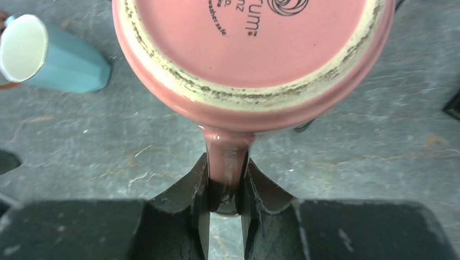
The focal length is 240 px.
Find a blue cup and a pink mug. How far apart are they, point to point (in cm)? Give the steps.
Blue cup: pixel (48, 59), depth ≈ 27.3 cm
Pink mug: pixel (249, 63), depth ≈ 6.4 cm
Gap in the image plane ≈ 22.7 cm
Depth gap = 27.3 - 6.4 = 20.9 cm
Total distance = √(gap in the image plane² + depth gap²) = √(22.7² + 20.9²) = 30.9 cm
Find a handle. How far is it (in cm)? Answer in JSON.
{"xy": [229, 144], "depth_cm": 8.1}
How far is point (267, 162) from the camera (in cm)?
29.9
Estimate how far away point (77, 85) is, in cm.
33.0
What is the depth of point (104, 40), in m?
0.387
